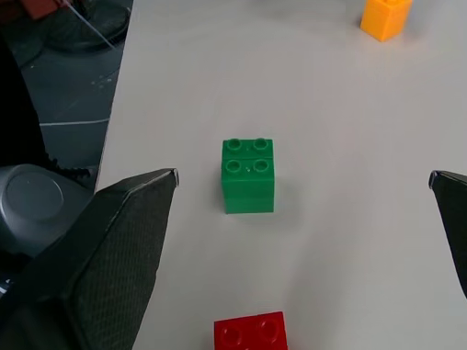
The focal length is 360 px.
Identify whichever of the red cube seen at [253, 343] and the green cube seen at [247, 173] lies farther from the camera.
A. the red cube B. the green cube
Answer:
B
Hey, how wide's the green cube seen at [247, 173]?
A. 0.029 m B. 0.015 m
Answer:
A
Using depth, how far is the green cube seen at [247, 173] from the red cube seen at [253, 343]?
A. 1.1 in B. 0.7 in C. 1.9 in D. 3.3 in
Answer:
D
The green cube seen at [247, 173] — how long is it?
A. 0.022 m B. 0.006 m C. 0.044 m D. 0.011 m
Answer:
C
